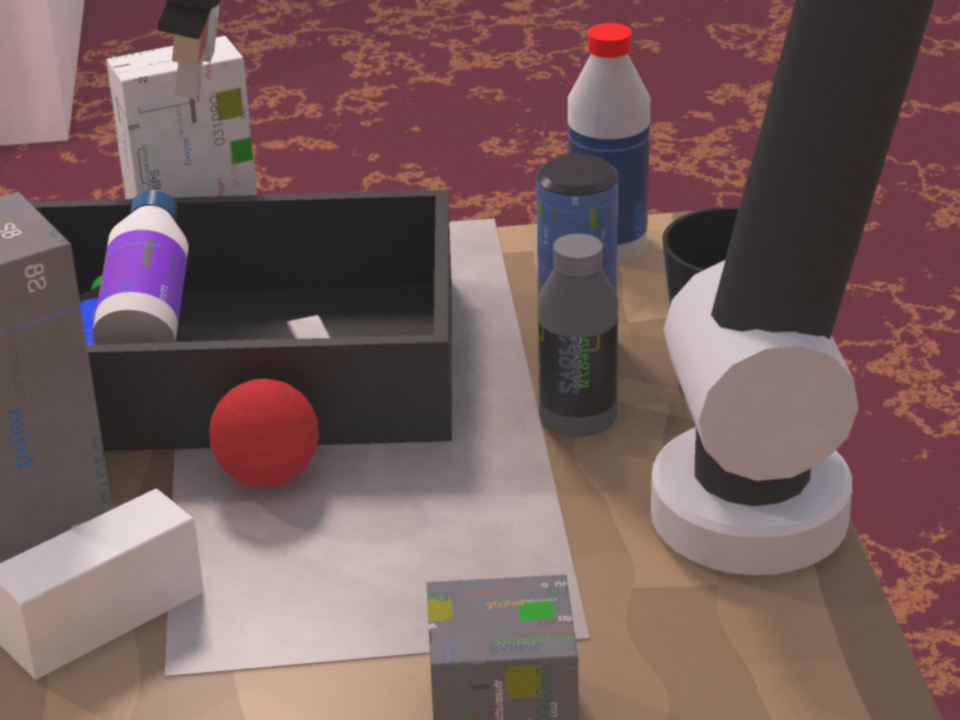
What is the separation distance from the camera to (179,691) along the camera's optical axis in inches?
42.67

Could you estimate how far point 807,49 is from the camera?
3.339 ft

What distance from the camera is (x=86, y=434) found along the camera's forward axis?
1167mm

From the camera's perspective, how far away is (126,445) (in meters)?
1.272

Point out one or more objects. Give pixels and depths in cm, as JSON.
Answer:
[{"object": "bottle", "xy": [577, 341], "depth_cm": 123.4}]

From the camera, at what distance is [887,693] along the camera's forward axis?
1.068m

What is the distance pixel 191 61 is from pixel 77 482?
1.060ft

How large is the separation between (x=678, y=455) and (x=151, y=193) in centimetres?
40.0

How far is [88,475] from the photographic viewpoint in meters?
1.181

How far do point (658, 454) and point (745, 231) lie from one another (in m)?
0.180

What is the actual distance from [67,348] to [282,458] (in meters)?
0.149

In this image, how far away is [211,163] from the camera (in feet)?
4.635

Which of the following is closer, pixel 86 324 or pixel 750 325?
pixel 750 325

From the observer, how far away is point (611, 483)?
1.233 m

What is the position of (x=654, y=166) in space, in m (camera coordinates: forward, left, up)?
(3.054, -0.266, 0.296)

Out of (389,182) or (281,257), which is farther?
(389,182)

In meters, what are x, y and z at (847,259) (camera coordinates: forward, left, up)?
(1.079, -0.198, 0.054)

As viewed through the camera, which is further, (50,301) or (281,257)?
(281,257)
